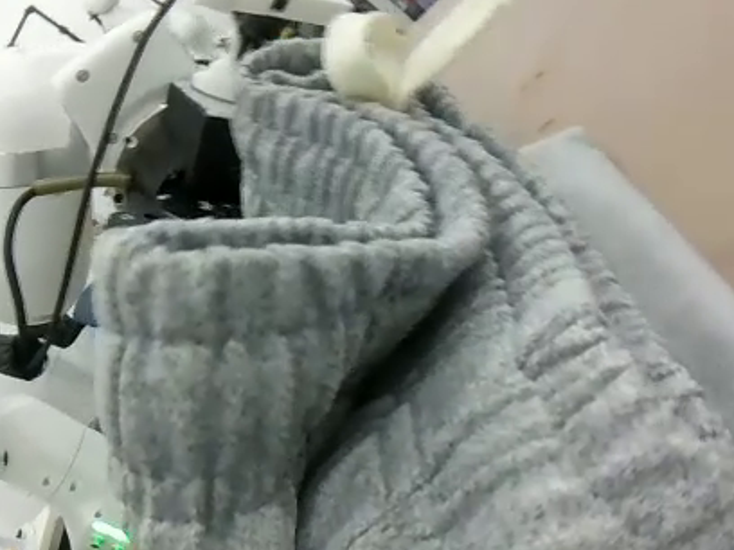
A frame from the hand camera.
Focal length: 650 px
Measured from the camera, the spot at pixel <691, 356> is 19 centimeters away.
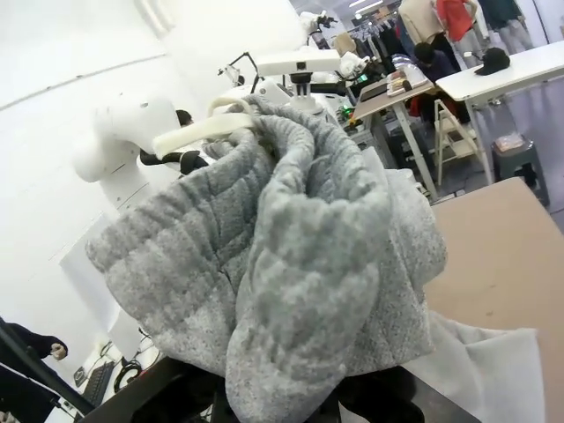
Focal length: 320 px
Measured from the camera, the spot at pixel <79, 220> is 246 centimeters away.
